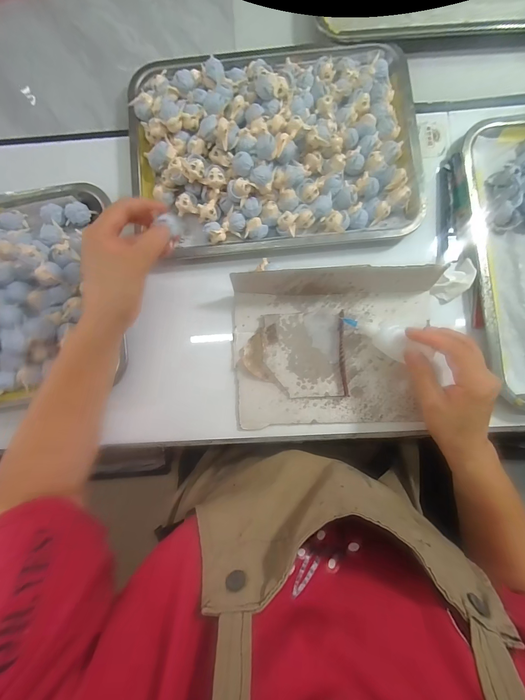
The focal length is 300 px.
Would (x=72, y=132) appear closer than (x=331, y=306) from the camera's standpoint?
No

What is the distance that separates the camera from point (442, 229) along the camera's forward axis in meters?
0.365

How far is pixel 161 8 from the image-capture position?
0.410 meters

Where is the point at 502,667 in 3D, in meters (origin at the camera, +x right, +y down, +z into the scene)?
(0.139, 0.183, 0.171)

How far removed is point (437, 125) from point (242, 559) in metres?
0.527

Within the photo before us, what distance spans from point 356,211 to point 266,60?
230 millimetres

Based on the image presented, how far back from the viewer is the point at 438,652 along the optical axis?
18.0cm

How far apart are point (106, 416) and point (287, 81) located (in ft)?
1.475

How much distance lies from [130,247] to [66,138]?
28.6cm

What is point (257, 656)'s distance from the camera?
168 millimetres

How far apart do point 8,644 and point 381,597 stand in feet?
0.768

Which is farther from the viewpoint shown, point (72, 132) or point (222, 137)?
point (72, 132)

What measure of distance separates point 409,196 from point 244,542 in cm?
39.6

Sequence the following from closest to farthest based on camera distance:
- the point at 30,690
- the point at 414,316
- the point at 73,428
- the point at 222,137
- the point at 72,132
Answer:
1. the point at 30,690
2. the point at 73,428
3. the point at 222,137
4. the point at 414,316
5. the point at 72,132

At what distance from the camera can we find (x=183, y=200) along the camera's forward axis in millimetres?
354

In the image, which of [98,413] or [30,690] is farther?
[98,413]

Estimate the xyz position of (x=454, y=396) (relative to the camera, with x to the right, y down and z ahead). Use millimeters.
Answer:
(179, 43, 275)

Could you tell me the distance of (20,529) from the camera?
0.244 meters

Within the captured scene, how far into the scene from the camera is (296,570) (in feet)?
0.734

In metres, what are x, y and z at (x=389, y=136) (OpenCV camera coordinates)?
(0.156, -0.263, 0.363)

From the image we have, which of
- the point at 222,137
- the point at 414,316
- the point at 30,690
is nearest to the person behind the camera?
the point at 30,690

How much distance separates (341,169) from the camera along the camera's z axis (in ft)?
1.183

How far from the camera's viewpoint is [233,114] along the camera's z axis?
1.140 ft
